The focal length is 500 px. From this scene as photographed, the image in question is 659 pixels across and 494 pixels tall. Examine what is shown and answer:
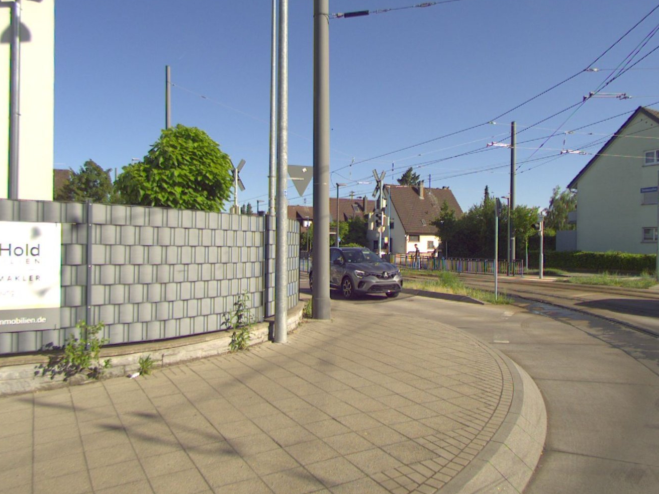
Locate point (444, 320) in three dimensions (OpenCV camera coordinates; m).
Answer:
(2.33, 1.45, 10.27)

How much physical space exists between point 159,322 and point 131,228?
104 cm

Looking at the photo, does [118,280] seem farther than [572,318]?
No

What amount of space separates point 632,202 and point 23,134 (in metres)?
41.3

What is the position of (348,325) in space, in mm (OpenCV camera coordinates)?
(291, 1234, 8186)

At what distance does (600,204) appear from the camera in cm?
4100

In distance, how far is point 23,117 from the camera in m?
9.43

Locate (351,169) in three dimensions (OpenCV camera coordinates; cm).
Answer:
(135, -477, 3196)

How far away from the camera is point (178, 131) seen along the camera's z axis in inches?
347

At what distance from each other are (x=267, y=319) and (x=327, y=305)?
458 cm

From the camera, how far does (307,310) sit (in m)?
9.66

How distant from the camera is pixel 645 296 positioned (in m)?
15.6

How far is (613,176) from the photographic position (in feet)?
132

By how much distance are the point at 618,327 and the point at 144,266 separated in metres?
8.86

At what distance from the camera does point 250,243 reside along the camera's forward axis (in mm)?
6577

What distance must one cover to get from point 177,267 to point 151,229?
1.71ft

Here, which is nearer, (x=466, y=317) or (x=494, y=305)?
(x=466, y=317)

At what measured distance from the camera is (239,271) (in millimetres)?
6409

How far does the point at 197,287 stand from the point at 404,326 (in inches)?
154

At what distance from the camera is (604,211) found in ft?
133

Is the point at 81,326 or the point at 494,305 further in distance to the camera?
the point at 494,305

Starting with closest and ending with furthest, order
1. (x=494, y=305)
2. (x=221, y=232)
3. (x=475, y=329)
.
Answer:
(x=221, y=232) → (x=475, y=329) → (x=494, y=305)

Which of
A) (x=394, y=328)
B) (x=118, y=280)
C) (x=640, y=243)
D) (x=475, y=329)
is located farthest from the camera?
(x=640, y=243)
